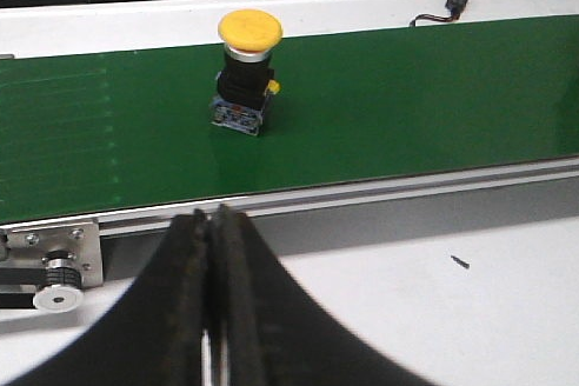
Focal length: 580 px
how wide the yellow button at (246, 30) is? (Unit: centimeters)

3.5

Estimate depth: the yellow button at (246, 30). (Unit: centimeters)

32.6

